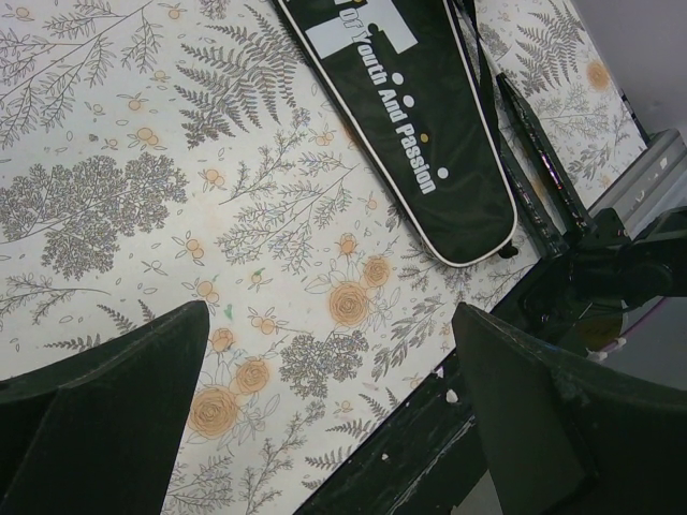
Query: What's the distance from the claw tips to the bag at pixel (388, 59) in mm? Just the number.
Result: 335
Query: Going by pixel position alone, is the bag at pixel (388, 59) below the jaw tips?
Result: no
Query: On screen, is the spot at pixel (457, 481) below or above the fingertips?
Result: below
